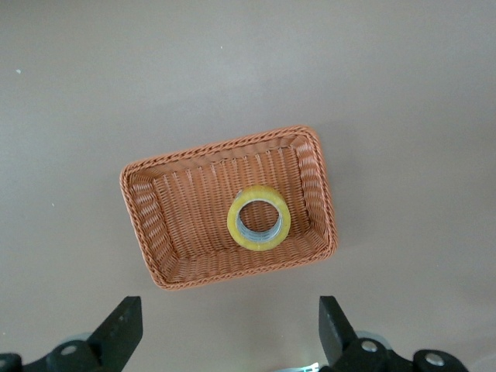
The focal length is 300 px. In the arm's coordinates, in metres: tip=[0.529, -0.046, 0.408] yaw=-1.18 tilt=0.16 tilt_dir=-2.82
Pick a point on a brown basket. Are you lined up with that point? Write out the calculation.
Brown basket: at (180, 194)
Spot straight below the gripper: (246, 170)
Gap right in the image ~ -0.127 m
Gap up in the image ~ -0.042 m
Image right, in the arm's axes = (cos(yaw), sin(yaw)) = (cos(-1.18), sin(-1.18)) = (0.381, -0.925)
Image up, in the arm's axes = (-sin(yaw), cos(yaw)) = (0.925, 0.381)
Move = gap right * image right + gap up * image up = -0.127 * (0.381, -0.925) + (-0.042) * (0.925, 0.381) = (-0.087, 0.101) m
New position = tip + move = (0.529, -0.046) + (-0.087, 0.101) = (0.442, 0.055) m
Length of the move = sqrt((-0.087)**2 + 0.101**2) = 0.133 m
Lined up (within 0.02 m)? 0.133 >= 0.02, so no
